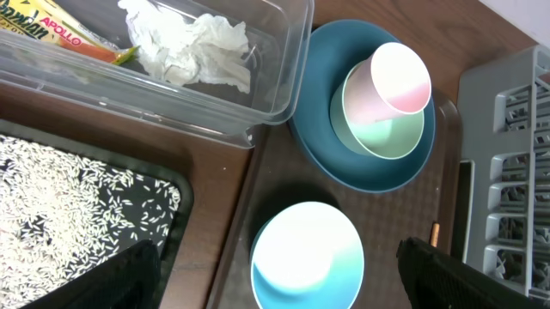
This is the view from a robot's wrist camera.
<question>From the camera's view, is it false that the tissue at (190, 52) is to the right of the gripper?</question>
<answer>yes</answer>
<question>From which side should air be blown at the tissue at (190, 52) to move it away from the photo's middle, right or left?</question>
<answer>right</answer>
